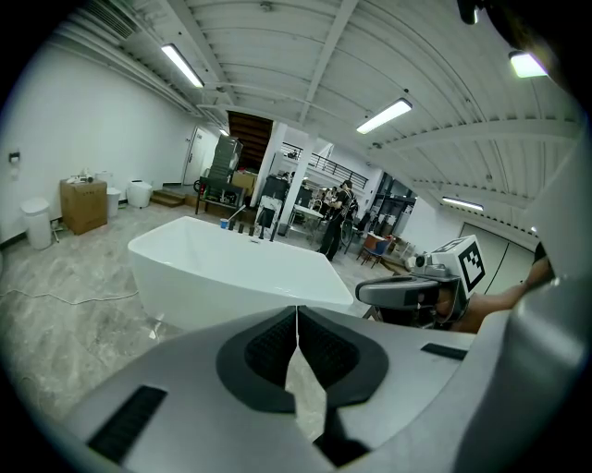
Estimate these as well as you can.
Operator: Tell me the distance between the camera and the spot at pixel (233, 244). Use m. Number only.
Robot: 1.06
Operator: Guess how far the spot at pixel (280, 249) is from the lens. Use m. Number only.
Robot: 1.25
Operator: depth from camera for the spot at pixel (408, 241)
Use m. Number only.
Robot: 4.66
Operator: So how far away from us is the spot at pixel (325, 169) in this picture in m? Number only.
Robot: 7.72
Operator: What depth does the camera see the spot at pixel (325, 184) at in m? Number only.
Robot: 7.92
Operator: Report the point-to-point distance between the spot at pixel (325, 169) and the spot at pixel (408, 241). Use m. Number only.
Robot: 5.87
